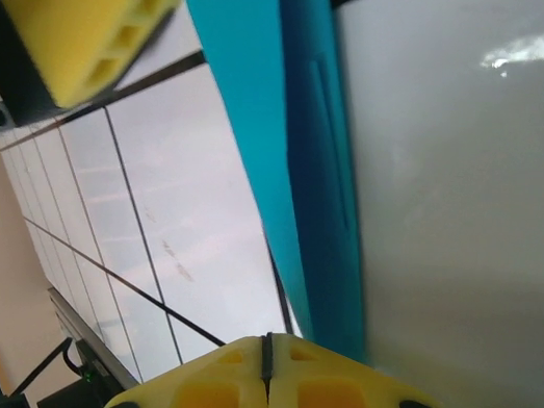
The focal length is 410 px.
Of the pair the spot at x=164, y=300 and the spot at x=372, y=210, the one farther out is the spot at x=164, y=300.
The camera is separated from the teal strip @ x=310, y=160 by 82 mm.
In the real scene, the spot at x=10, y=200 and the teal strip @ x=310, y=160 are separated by 656 mm, point to point.
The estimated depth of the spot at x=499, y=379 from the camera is 70 mm.
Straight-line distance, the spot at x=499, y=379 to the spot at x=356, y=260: 31 mm.
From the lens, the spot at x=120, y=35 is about 98 mm away.
